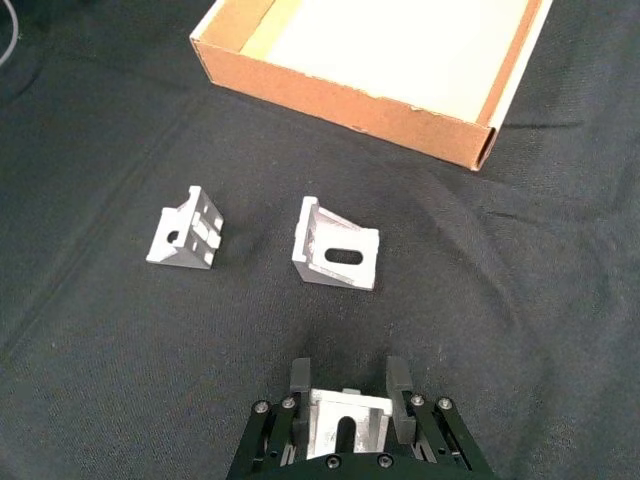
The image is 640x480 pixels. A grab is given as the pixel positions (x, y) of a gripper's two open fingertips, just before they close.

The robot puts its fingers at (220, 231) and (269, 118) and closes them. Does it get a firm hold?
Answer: No

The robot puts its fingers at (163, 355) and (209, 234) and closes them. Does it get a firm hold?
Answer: No

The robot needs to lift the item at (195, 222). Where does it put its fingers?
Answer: [[169, 291], [211, 182]]

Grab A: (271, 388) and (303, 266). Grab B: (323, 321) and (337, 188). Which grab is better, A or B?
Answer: B

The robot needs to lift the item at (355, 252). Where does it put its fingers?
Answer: [[321, 306], [329, 199]]

